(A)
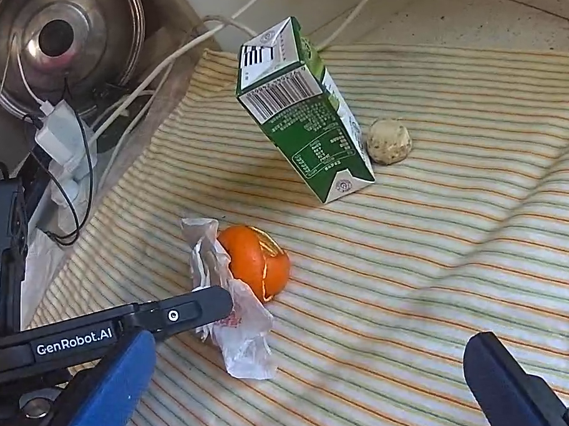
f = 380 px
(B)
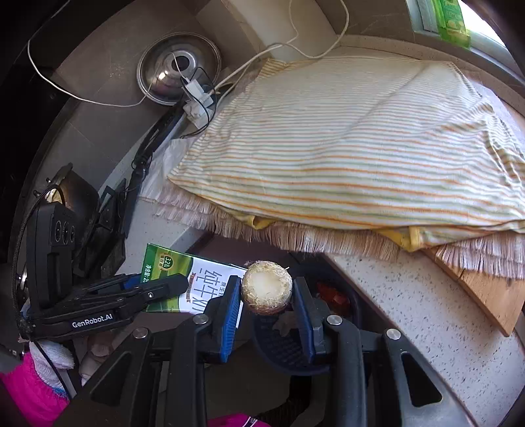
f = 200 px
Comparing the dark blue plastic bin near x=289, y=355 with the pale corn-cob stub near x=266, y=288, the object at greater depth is the dark blue plastic bin.
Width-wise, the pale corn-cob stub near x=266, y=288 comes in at 3 centimetres.
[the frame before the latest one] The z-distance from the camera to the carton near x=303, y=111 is 21 centimetres.
